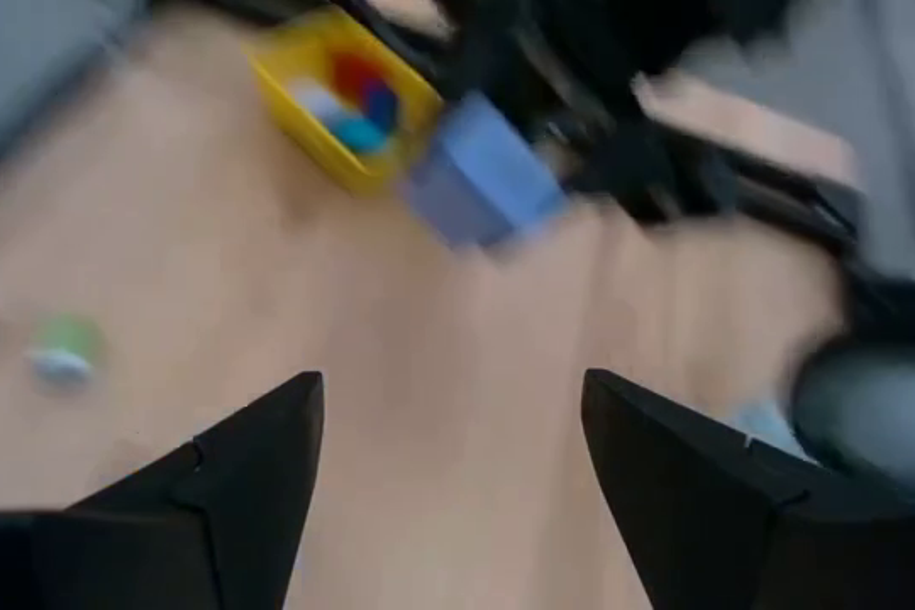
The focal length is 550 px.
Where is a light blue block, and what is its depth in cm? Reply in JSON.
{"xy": [483, 194], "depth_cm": 19.4}
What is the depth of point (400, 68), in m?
0.480
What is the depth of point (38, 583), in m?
0.036
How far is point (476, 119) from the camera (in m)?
0.201
